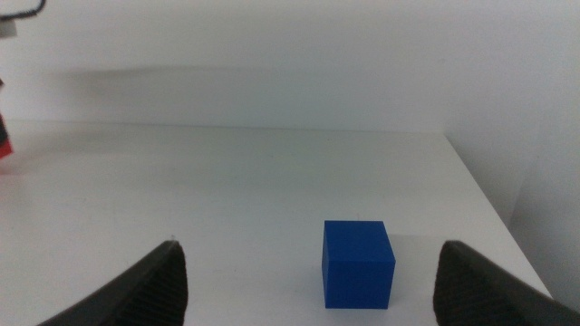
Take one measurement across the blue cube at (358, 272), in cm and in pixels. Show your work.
Actual size ≈ 6.8 cm
Endpoints: (358, 221), (358, 308)
Size in the image = 308 - 221 = 87 px
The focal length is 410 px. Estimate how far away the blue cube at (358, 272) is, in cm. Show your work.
Distance from the camera = focal length * actual size / size in the image = 410 * 6.8 / 87 = 32.0 cm
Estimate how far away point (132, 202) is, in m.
0.458
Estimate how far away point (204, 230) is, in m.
0.414
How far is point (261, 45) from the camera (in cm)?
58.7
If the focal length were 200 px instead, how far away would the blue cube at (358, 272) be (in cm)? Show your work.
Distance from the camera = focal length * actual size / size in the image = 200 * 6.8 / 87 = 15.6 cm
